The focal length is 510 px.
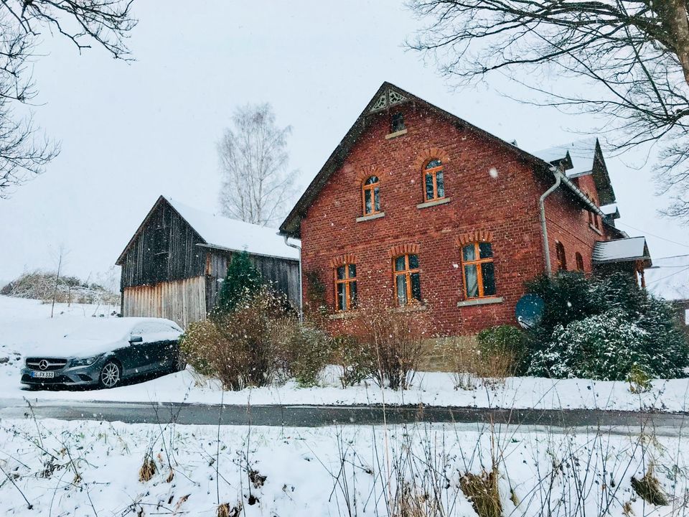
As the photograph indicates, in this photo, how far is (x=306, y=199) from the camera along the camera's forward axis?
57.0ft

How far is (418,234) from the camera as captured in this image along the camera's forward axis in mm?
15070

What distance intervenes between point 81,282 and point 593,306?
32.0m

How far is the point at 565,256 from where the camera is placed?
1515cm

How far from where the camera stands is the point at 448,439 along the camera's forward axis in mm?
4922

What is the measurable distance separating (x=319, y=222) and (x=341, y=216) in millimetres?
953

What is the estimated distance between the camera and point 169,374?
13.1m

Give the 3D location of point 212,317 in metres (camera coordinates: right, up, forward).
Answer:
(-3.29, -1.46, 12.71)

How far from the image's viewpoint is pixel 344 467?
13.6ft

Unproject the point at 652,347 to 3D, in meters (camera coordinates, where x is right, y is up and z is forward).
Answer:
(6.39, -1.85, 10.54)

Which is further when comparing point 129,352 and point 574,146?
point 574,146

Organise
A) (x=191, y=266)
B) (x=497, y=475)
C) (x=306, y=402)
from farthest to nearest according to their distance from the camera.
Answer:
(x=191, y=266) → (x=306, y=402) → (x=497, y=475)

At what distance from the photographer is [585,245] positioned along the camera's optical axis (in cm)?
1788

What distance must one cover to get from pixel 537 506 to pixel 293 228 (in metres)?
15.2

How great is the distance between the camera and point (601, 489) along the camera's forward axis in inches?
154

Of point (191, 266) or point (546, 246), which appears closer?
point (546, 246)

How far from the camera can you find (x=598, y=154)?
20.5m

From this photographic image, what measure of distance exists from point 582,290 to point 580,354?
5.52ft

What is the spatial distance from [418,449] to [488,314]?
380 inches

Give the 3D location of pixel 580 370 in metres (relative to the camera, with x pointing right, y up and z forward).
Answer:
(4.87, -2.31, 10.46)

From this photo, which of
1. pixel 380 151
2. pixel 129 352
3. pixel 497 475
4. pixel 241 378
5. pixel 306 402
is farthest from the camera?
pixel 380 151

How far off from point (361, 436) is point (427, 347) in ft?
18.0

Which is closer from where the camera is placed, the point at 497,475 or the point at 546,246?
the point at 497,475
